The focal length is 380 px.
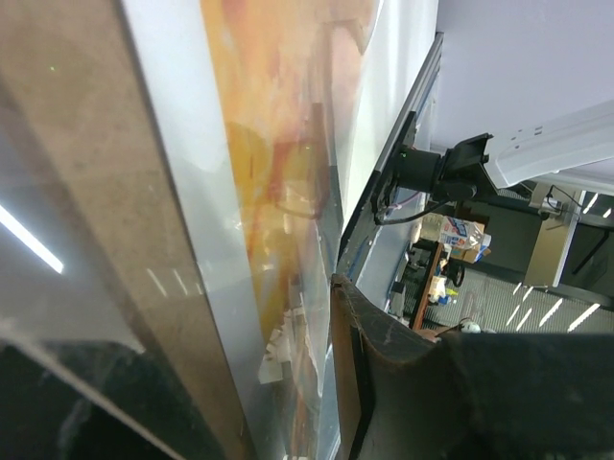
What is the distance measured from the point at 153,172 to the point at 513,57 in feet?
2.540

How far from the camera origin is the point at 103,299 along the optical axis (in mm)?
116

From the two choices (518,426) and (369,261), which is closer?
(518,426)

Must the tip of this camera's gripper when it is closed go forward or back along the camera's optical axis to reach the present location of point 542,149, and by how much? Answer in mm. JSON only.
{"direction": "forward", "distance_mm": 300}

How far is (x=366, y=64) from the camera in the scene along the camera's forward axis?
0.366 m

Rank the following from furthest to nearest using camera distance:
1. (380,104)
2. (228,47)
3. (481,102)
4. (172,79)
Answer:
1. (481,102)
2. (380,104)
3. (228,47)
4. (172,79)

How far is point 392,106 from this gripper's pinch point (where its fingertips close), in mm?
419

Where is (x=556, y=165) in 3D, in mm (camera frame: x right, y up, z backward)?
(303, 82, -454)

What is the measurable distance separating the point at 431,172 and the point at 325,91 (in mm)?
324

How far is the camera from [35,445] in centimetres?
3.0

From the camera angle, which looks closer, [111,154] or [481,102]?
[111,154]

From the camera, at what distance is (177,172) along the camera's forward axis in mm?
131

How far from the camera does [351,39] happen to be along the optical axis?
12.16 inches

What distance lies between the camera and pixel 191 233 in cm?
14.5

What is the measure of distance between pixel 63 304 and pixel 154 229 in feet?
0.115

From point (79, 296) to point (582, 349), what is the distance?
11.9cm

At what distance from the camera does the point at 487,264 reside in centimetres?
388.3

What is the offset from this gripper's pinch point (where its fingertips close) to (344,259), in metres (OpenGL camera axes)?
(0.051, -0.016, -0.334)

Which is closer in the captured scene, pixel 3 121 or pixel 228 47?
pixel 3 121

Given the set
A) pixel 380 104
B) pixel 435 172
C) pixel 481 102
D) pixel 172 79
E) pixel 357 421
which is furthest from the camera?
pixel 481 102

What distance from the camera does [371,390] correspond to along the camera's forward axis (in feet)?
0.197

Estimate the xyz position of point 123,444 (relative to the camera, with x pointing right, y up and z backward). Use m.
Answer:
(-0.018, -0.020, -0.036)

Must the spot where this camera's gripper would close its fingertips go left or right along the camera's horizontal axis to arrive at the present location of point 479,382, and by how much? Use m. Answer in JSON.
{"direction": "right", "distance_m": 0.018}

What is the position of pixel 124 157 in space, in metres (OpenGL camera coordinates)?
(-0.055, 0.022, -0.112)

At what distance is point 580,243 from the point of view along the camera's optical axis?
4345 millimetres

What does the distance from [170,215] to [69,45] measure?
2.27 inches

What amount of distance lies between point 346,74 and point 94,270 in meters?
0.273
